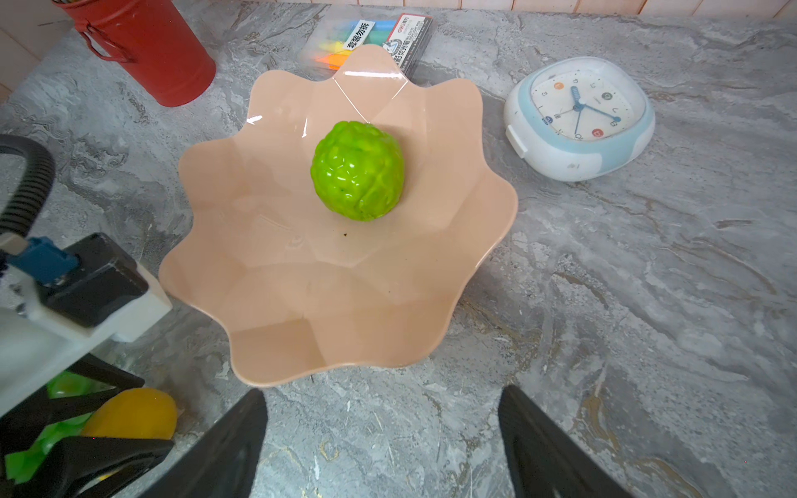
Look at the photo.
How far away along the pointing direction is the green ball at <358, 159> from the gripper fingertips? Use a full sentence.
=> Looking down the gripper's axis, the fingertips are behind the green ball at <358, 159> by 13 centimeters.
Where do I need to move, side to side and up and down, to be pointing at the green ball at <358, 159>? Use a full sentence.
=> Pointing the fingers straight at the green ball at <358, 159> calls for a shift of 1 centimeter to the left and 5 centimeters up.
